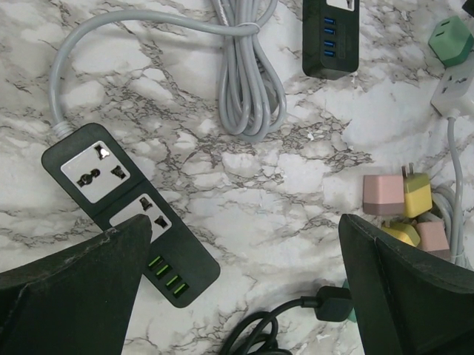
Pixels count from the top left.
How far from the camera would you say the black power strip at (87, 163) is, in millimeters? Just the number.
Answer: 228
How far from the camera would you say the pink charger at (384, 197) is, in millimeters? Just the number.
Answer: 353
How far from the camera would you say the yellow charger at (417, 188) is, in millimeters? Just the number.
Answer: 373
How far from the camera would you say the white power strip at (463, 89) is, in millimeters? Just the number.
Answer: 378
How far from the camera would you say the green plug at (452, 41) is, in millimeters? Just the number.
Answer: 391
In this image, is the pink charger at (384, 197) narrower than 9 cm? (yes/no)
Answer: yes
